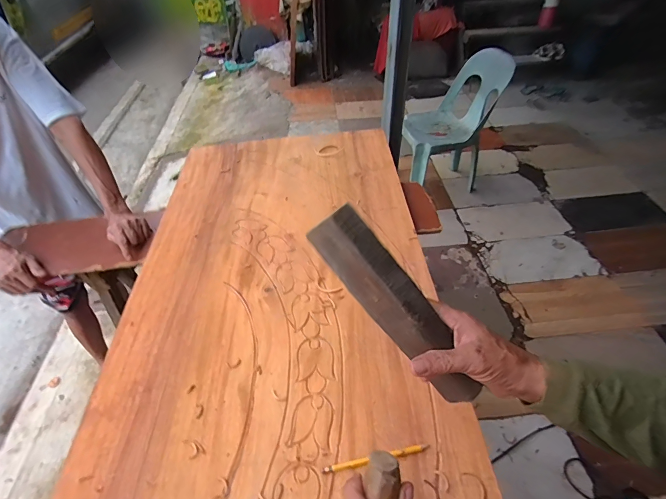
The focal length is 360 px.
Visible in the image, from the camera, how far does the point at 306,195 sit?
895 mm

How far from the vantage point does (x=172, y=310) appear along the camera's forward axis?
686mm

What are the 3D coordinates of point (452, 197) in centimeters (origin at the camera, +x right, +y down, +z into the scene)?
(81.3, -35.6, 246.7)

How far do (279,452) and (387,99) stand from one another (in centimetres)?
103.6

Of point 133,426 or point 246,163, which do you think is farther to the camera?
point 246,163

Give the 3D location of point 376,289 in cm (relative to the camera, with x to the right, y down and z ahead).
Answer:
(4.8, 4.4, 39.6)

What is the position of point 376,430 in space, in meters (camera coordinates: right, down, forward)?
(0.062, 0.258, 0.515)

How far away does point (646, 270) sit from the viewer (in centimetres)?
182.5

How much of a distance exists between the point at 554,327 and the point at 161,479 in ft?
5.585

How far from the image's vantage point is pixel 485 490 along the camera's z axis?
456mm

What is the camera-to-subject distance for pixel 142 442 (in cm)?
52.9

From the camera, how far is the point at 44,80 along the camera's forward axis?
0.865 meters

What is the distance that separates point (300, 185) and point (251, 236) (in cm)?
20.1

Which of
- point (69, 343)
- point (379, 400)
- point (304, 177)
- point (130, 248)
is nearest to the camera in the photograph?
point (379, 400)

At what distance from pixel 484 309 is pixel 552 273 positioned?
1.466 feet

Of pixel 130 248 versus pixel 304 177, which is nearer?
pixel 130 248

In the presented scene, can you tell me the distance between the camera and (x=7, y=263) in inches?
32.01

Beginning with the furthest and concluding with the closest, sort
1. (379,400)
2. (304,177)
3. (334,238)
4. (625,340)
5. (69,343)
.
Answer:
1. (69,343)
2. (625,340)
3. (304,177)
4. (379,400)
5. (334,238)

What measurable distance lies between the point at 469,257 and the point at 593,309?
604mm

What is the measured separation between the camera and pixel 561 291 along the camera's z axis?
1.798 meters

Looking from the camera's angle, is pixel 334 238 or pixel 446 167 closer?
pixel 334 238

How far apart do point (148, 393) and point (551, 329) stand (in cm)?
167.8

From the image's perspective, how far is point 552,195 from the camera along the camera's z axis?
228.6cm
